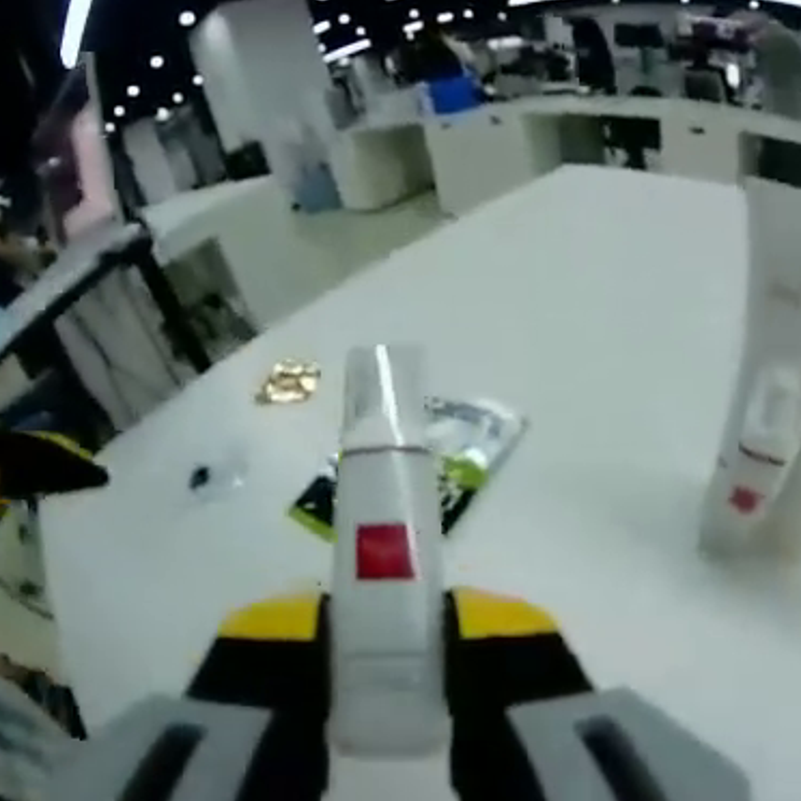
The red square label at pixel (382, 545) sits 108 millimetres from the camera.
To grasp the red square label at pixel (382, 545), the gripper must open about 13 millimetres.
